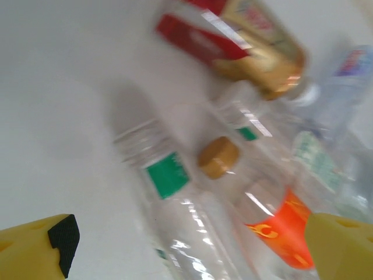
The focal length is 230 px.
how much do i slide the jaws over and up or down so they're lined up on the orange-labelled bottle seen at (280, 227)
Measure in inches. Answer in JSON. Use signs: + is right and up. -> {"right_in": 3.2, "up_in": -3.4}
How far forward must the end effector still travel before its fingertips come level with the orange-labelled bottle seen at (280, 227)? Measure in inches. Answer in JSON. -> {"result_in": 3.2}
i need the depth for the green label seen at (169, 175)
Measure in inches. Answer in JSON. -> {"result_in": 6.6}
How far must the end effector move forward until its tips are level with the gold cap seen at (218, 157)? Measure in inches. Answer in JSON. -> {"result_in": 4.0}
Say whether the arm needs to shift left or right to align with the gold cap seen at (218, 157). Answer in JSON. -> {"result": "right"}
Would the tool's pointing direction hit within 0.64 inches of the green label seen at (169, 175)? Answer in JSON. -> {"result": false}
